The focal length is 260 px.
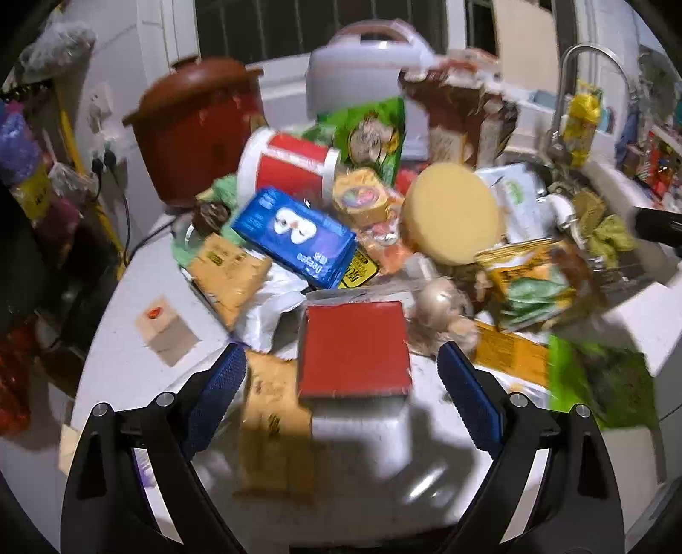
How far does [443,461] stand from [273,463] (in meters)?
0.09

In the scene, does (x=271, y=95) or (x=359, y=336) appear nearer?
(x=359, y=336)

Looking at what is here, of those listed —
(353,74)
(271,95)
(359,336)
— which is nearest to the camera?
(359,336)

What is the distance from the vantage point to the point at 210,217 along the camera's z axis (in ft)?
0.72

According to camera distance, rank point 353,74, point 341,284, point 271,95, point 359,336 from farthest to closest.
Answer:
point 271,95, point 353,74, point 341,284, point 359,336

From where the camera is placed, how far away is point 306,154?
0.20 meters

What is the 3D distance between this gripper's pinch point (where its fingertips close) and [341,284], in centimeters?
5.0

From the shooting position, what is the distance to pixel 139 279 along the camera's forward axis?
247mm

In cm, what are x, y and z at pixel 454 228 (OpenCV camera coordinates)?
(8.7, -3.8, 18.9)

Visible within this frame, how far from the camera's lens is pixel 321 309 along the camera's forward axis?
134 millimetres

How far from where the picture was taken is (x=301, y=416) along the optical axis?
128mm

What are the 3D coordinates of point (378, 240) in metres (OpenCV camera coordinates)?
(0.028, -0.029, 0.204)

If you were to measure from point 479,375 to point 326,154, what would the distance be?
192 mm

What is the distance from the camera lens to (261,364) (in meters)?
0.14

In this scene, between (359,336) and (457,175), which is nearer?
(359,336)

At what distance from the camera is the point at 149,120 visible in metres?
0.22

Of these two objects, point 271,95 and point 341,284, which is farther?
point 271,95

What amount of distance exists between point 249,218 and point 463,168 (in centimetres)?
17.9

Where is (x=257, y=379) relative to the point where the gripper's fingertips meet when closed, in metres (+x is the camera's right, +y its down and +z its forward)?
(-0.048, 0.024, 0.005)

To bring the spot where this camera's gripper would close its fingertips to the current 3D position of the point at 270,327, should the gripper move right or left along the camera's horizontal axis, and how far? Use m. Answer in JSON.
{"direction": "left", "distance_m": 0.044}

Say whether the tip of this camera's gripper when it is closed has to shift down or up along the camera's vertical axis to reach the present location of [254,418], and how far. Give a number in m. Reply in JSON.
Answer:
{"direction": "down", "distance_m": 0.041}

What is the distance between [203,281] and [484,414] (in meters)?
0.17

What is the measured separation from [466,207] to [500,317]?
9.1 cm

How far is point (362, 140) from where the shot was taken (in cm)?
24.4

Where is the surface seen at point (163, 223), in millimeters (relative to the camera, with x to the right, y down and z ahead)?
(-282, -84, 336)

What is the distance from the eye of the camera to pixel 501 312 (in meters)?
0.16
